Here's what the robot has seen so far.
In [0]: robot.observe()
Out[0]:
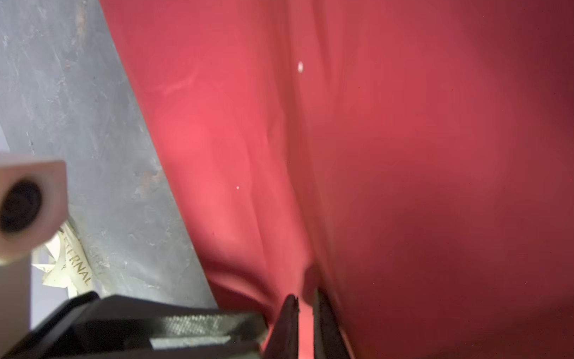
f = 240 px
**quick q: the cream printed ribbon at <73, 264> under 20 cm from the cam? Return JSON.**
{"answer": false}

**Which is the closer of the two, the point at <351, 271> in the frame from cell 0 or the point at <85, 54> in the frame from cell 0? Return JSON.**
{"answer": "point at <351, 271> in the frame from cell 0"}

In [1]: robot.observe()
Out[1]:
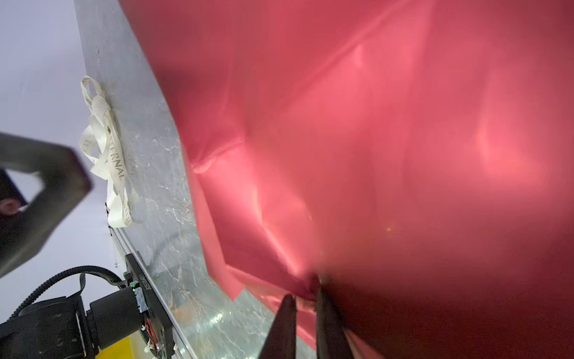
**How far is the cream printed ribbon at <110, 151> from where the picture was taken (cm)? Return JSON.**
{"answer_cm": 35.4}

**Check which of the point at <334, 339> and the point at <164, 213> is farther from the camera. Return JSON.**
{"answer": "point at <164, 213>"}

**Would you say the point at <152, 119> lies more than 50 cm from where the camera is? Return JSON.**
{"answer": false}

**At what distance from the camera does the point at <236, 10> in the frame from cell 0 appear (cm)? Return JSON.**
{"answer_cm": 7.5}

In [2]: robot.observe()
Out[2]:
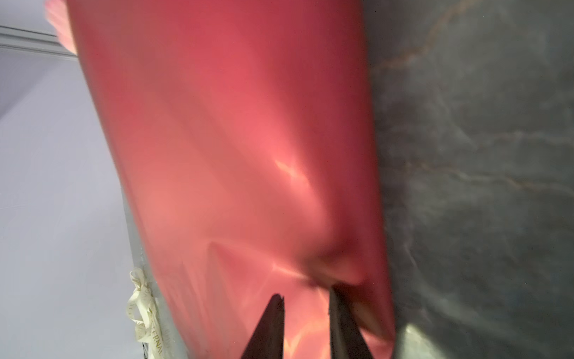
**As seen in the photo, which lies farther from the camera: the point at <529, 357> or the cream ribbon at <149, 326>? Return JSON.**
{"answer": "cream ribbon at <149, 326>"}

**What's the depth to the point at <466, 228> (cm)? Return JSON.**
{"answer_cm": 6.8}

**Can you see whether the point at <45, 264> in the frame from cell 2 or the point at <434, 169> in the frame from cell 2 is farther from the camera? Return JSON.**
{"answer": "point at <45, 264> in the frame from cell 2"}

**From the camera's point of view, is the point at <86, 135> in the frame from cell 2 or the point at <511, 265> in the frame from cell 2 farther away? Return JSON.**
{"answer": "point at <86, 135> in the frame from cell 2"}

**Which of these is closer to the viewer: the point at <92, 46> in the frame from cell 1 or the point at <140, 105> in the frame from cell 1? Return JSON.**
{"answer": "point at <140, 105> in the frame from cell 1"}

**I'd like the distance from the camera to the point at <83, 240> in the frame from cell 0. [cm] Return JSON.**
{"answer_cm": 29.3}

